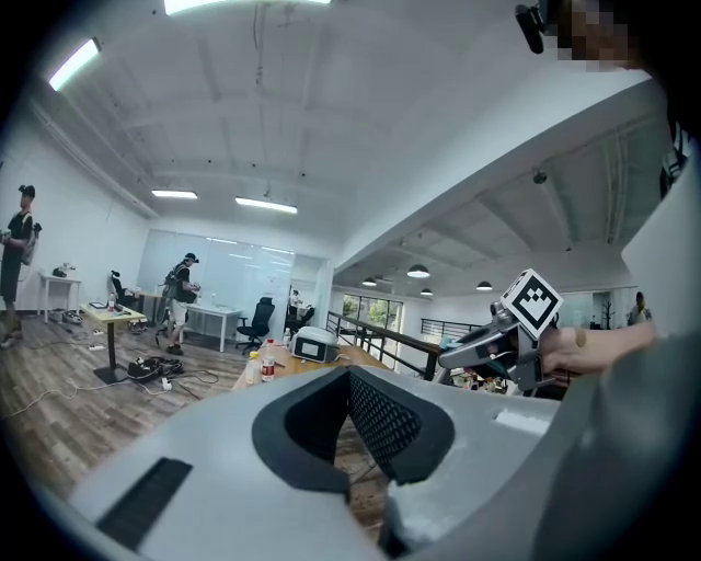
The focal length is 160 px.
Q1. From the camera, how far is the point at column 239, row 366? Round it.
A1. About 2.2 metres

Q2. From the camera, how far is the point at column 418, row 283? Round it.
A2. About 7.7 metres

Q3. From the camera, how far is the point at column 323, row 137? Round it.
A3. About 2.2 metres

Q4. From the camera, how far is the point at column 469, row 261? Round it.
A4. About 5.7 metres

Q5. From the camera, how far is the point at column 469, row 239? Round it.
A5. About 4.5 metres

